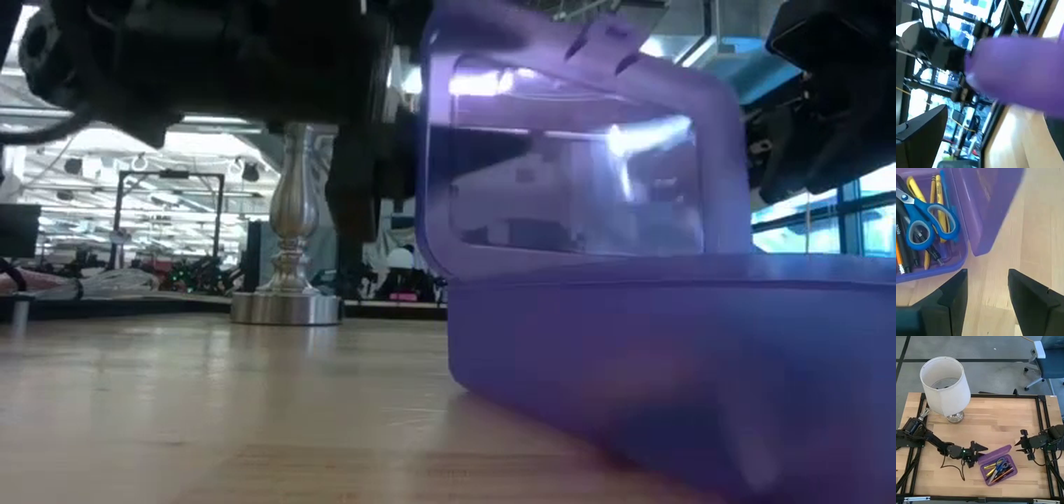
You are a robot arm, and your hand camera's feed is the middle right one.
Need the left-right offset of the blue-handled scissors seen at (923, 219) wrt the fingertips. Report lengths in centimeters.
7.4 centimeters left
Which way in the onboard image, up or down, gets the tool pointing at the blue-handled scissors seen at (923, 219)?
up
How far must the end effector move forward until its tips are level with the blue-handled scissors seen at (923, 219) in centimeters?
10.5 centimeters
